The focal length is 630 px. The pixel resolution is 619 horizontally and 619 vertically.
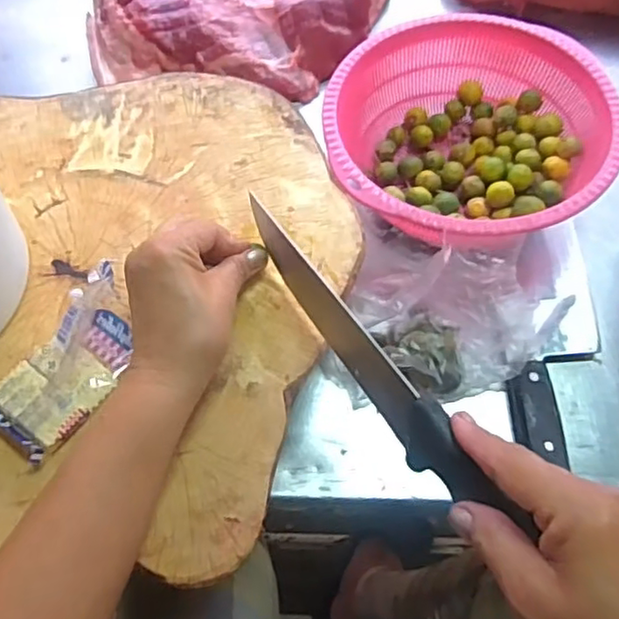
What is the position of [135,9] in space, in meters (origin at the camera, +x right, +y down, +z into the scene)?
(-0.177, -0.306, 0.617)

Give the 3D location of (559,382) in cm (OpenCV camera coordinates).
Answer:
(19.7, 5.7, 52.1)

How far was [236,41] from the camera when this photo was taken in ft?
2.033

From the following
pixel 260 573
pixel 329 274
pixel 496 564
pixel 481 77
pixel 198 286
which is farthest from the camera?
pixel 481 77

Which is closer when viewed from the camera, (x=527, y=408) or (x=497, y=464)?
(x=497, y=464)

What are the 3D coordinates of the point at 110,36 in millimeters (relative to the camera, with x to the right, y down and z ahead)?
(-206, -283, 626)

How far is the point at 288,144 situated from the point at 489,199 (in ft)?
0.603

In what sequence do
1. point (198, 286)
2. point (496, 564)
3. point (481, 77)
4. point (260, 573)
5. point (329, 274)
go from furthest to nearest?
point (481, 77)
point (260, 573)
point (329, 274)
point (198, 286)
point (496, 564)

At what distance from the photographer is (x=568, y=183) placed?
21.58 inches

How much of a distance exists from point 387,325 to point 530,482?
0.255 meters

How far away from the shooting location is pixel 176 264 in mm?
374

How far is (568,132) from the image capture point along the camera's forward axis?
1.856 ft

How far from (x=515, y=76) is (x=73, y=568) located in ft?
1.813

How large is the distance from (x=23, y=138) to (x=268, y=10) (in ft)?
0.968

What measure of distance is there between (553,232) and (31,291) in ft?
1.447

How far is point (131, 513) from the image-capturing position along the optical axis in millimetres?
338

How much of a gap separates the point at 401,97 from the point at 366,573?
0.602 metres

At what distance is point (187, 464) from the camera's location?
392 millimetres

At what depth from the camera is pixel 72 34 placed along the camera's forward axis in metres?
0.680

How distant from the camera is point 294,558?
3.010 ft

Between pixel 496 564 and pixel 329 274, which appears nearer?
pixel 496 564

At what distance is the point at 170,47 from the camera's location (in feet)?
1.996

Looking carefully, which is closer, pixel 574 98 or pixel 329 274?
pixel 329 274
